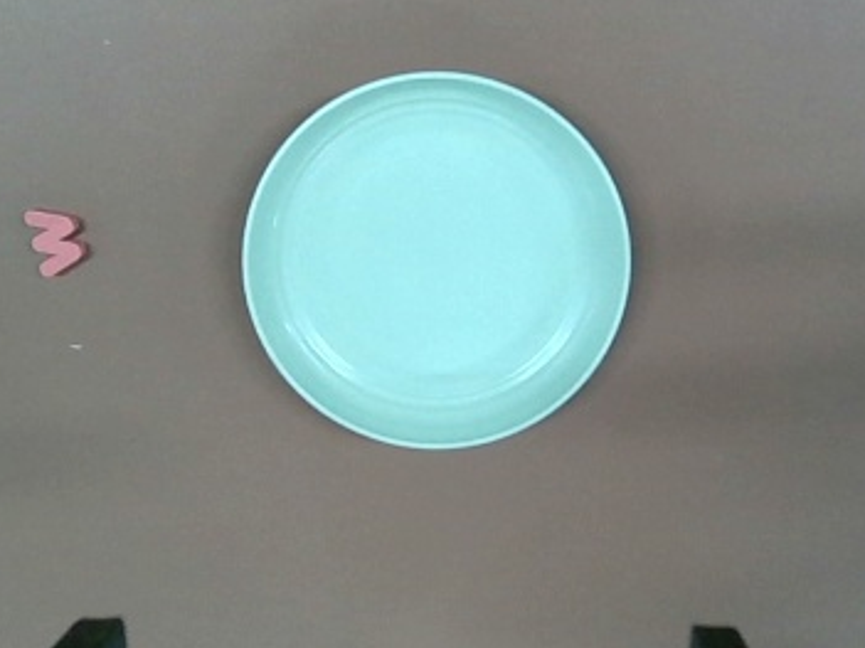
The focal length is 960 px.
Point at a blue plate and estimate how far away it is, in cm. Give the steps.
Location: (437, 247)
Endpoints: (245, 259), (629, 259)
Apparent span = 629 - 245 = 384 px
Actual span ≈ 19.8 cm
Distance = focal length × actual span / apparent span = 960 × 19.8 / 384 = 49.5 cm
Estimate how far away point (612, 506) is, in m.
0.558
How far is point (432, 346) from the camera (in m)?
0.523
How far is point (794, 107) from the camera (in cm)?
50.2
